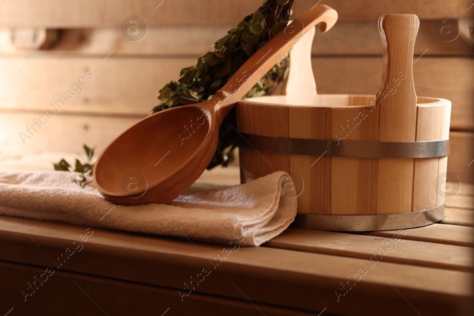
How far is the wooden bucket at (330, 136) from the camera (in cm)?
168.5
